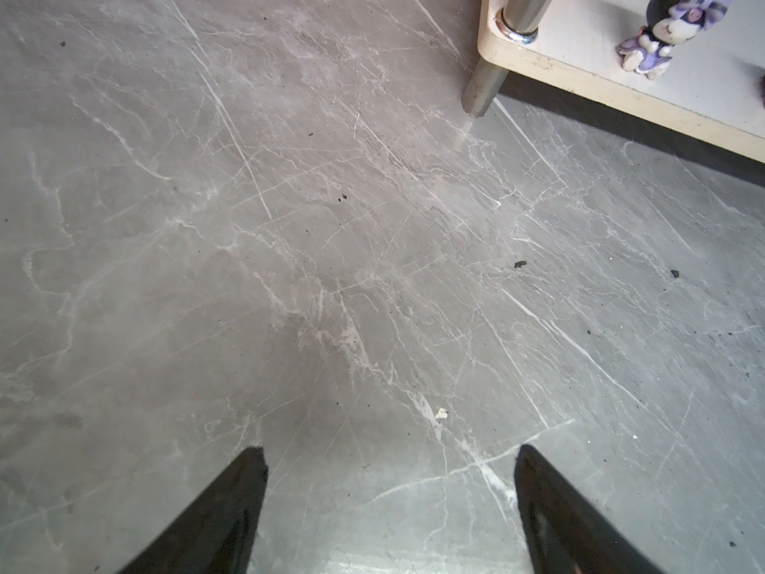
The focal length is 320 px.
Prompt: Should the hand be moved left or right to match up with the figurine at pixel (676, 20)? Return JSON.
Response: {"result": "right"}

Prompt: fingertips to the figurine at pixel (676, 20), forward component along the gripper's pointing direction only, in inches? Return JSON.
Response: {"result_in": 7.0}

